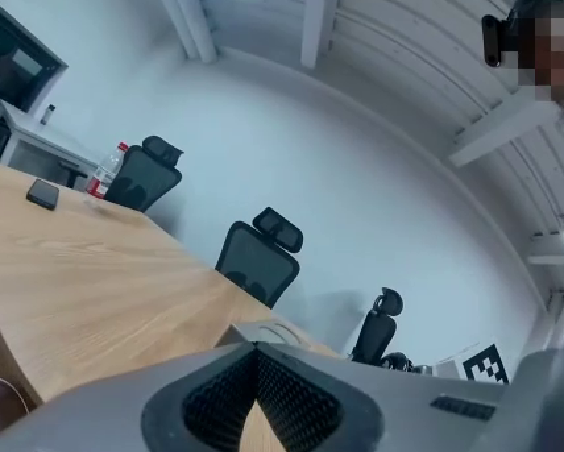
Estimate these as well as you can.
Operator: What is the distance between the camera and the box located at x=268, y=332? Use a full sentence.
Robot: From the viewpoint of this photo, the box located at x=268, y=332 is 0.38 m away.
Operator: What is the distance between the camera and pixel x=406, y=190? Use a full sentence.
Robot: From the viewpoint of this photo, pixel x=406, y=190 is 1.79 m away.
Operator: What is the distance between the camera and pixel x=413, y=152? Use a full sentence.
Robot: From the viewpoint of this photo, pixel x=413, y=152 is 1.85 m away.
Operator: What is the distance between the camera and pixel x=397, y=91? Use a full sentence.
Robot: From the viewpoint of this photo, pixel x=397, y=91 is 1.77 m away.
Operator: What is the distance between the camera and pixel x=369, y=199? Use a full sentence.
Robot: From the viewpoint of this photo, pixel x=369, y=199 is 1.77 m away.
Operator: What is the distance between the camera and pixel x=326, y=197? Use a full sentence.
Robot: From the viewpoint of this photo, pixel x=326, y=197 is 1.75 m away.
